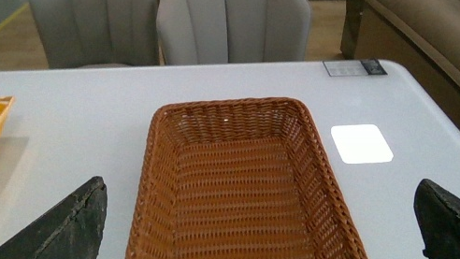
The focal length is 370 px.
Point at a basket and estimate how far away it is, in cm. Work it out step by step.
Pixel: (243, 231)
Edges: (133, 215), (343, 200)
Size in pixels = sqrt((343 - 133)^2 + (215 - 200)^2) = 211 px
Real size: about 24.5 cm
Distance = focal length * real size / size in pixels = 370 * 24.5 / 211 = 43.0 cm
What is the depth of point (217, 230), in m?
0.47
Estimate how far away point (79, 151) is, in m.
0.63
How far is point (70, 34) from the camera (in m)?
1.41
